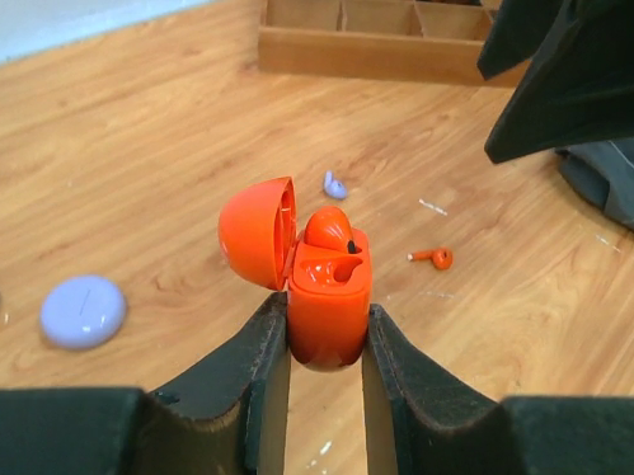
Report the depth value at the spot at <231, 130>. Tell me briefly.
Its depth is about 18.3 in.
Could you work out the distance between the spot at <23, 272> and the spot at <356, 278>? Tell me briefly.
Roughly 12.3 in in a straight line.
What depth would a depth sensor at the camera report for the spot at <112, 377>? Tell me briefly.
It's roughly 11.8 in from the lens.
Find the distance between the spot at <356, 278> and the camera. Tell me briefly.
Looks like 4.6 in.
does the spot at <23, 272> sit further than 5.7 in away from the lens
Yes
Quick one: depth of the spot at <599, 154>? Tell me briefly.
Its depth is about 16.3 in.
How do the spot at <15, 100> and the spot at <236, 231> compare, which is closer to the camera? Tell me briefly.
The spot at <236, 231> sits closer.
